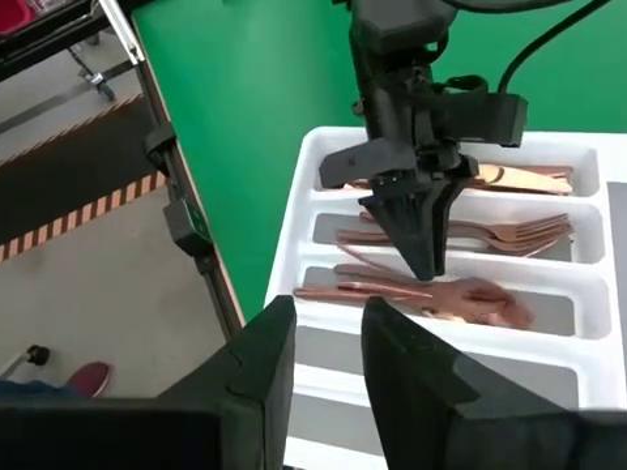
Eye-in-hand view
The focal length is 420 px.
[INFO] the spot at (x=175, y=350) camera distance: 1.42 metres.
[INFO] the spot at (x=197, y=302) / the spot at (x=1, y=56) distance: 0.99 metres.
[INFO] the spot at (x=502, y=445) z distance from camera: 0.05 metres.
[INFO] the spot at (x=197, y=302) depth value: 1.47 metres.
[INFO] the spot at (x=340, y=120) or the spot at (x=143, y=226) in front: The spot at (x=340, y=120).
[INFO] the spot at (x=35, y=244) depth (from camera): 1.72 metres.
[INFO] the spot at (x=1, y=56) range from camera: 0.63 metres.
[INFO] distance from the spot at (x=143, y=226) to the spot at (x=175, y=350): 0.54 metres.
